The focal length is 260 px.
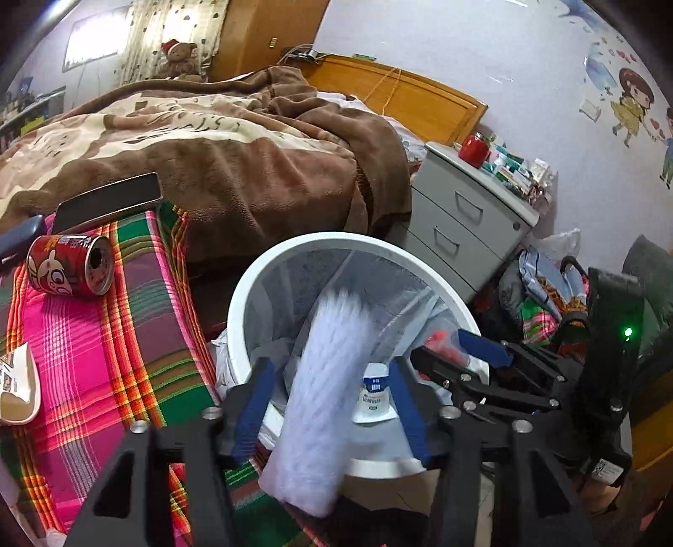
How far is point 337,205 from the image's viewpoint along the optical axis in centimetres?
63.3

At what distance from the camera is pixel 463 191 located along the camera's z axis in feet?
2.070

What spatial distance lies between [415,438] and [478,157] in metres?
0.779

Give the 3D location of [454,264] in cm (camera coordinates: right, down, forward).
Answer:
(37.7, -9.5, 74.3)

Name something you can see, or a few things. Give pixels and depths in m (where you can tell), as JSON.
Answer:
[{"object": "small white cup", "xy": [374, 396], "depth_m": 0.284}, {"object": "red can", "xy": [70, 267]}, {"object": "dark phone", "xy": [107, 202]}, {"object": "white bin", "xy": [261, 278], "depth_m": 0.214}, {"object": "plaid cloth", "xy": [126, 320], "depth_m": 0.149}]

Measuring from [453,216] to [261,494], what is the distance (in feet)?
2.558

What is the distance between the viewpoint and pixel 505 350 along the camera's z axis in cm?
16.9

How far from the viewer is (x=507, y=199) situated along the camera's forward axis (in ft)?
1.793

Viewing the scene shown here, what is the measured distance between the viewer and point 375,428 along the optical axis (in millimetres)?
266

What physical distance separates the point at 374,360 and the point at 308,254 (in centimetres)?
17.3

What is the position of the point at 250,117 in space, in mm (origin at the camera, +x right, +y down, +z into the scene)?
(-271, -582, 671)

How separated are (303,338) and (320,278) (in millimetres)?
90

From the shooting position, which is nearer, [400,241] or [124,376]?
[124,376]

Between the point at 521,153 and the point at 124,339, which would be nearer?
the point at 124,339

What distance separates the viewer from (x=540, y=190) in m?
0.584

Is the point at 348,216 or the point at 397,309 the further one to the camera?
the point at 348,216

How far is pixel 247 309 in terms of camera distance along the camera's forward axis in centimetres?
19.0

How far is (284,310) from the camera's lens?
0.300 metres
